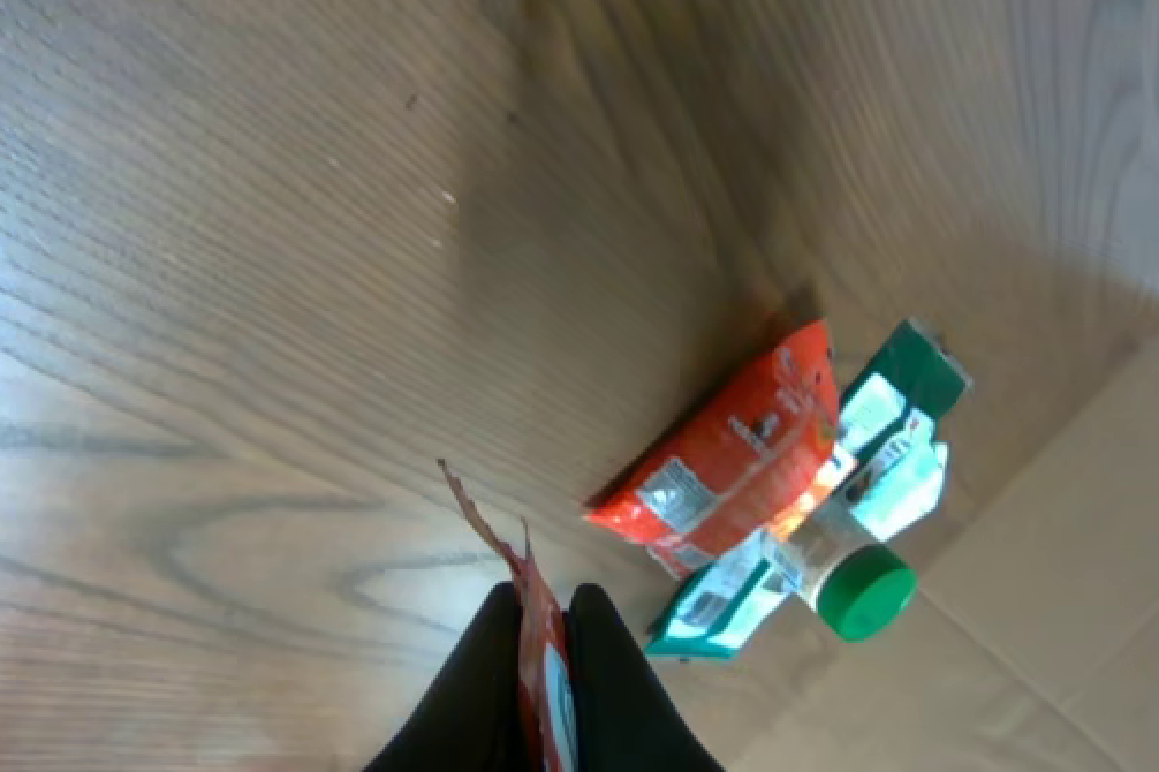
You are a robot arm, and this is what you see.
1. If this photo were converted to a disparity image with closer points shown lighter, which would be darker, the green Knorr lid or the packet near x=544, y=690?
the green Knorr lid
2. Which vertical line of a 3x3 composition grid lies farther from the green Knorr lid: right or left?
left
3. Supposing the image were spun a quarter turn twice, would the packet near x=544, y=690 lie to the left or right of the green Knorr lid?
right
